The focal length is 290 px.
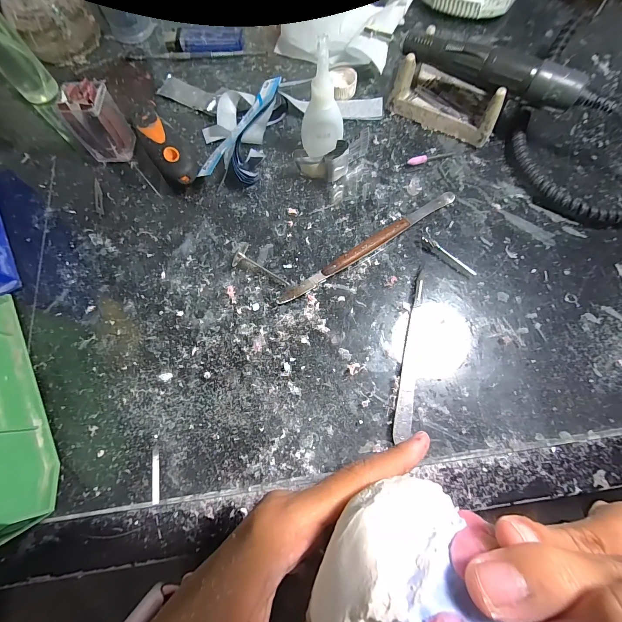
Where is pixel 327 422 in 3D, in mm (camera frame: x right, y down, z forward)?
(12, 79, 209)

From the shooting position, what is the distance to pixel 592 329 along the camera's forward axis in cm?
22.1

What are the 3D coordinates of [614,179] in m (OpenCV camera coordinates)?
(0.266, -0.115, 0.258)

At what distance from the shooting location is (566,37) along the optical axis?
0.907ft

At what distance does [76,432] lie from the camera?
8.24 inches

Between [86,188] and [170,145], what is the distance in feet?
0.308

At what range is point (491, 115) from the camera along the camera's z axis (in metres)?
0.247

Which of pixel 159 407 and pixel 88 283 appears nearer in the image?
pixel 159 407

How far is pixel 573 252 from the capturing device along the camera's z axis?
0.238m

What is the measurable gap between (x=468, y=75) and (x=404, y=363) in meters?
0.245

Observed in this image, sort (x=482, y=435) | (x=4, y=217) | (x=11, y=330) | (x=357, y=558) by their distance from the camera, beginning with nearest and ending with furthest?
1. (x=357, y=558)
2. (x=482, y=435)
3. (x=11, y=330)
4. (x=4, y=217)

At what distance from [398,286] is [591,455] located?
0.559 feet

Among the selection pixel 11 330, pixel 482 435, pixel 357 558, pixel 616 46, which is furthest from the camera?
pixel 616 46

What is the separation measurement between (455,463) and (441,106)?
1.005ft

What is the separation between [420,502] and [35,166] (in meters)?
0.402

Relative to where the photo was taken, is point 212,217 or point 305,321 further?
point 212,217

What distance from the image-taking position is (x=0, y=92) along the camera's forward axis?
0.321 meters

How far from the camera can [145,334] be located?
0.746 feet

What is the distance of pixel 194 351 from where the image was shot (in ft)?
0.731

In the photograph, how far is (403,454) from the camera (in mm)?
135

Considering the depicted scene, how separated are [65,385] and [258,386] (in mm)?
144

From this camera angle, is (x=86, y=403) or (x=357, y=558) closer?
(x=357, y=558)

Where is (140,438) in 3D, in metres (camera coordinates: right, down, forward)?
(-0.120, 0.090, 0.207)
